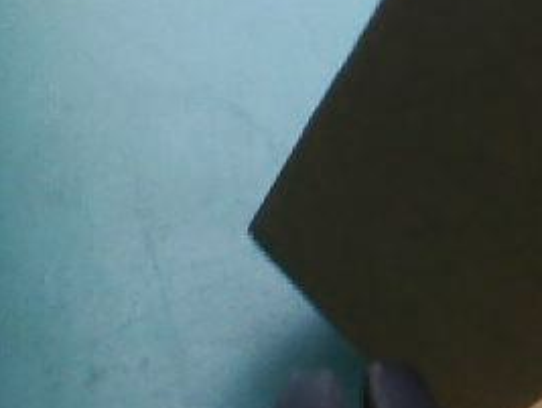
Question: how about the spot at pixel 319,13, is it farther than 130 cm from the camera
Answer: No.

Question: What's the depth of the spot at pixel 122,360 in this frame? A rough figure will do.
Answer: 39 cm.

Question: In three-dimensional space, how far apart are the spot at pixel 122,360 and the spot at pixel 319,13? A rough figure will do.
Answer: 22 cm.

